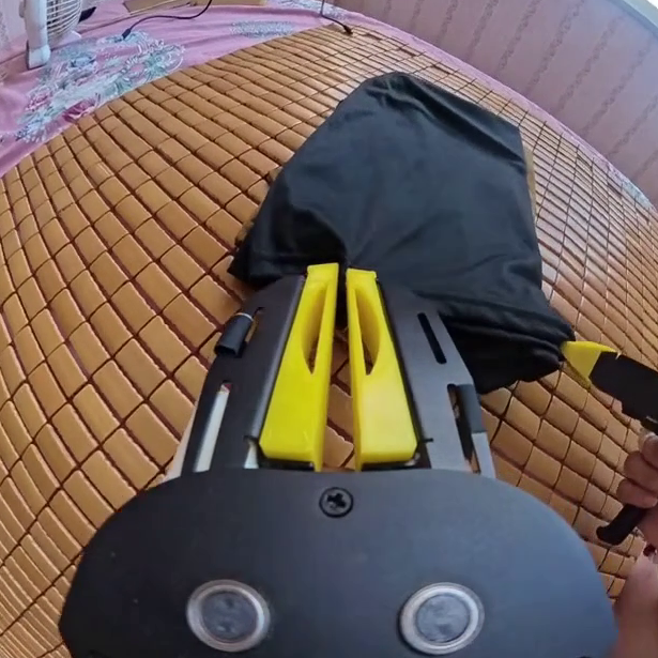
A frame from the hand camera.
Q: which is deeper pixel (107, 368) or pixel (541, 220)
(A) pixel (541, 220) (B) pixel (107, 368)
A: A
Q: Can you tell me whether pixel (569, 101) or pixel (200, 92) is closer to the camera?
(A) pixel (200, 92) (B) pixel (569, 101)
A: A
Q: If I drew a straight line from pixel (120, 83) to pixel (200, 92), how long would it be?
(A) 3 inches (B) 6 inches (C) 13 inches
A: B
Q: How far does pixel (529, 475) lie from the point of view of this shot?
(A) 8 inches (B) 4 inches
A: A
Q: Does the gap between the lens and pixel (571, 238) exceed 6 inches?
(A) Yes (B) No
A: A
Q: Checking: how far is pixel (120, 83) from my camera right now?
(A) 8 inches (B) 12 inches (C) 27 inches (D) 18 inches
A: B
